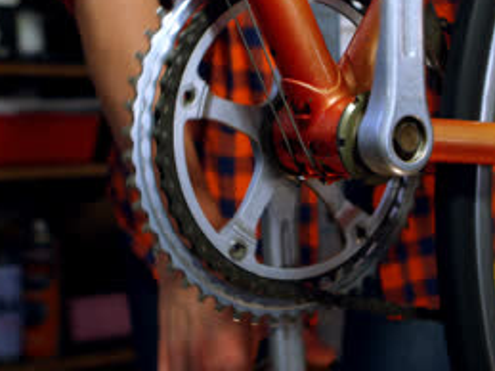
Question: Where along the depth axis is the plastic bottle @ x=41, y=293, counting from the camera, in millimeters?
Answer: It's roughly 1342 mm from the lens.

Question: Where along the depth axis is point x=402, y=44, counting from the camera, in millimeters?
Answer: It's roughly 606 mm from the lens.

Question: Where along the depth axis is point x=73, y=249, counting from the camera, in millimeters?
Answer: It's roughly 1501 mm from the lens.

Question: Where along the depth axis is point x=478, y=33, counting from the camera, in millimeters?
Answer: It's roughly 646 mm from the lens.

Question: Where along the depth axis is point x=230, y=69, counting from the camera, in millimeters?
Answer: It's roughly 668 mm from the lens.

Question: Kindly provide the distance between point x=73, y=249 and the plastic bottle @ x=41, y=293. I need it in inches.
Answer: My estimate is 6.5 in.

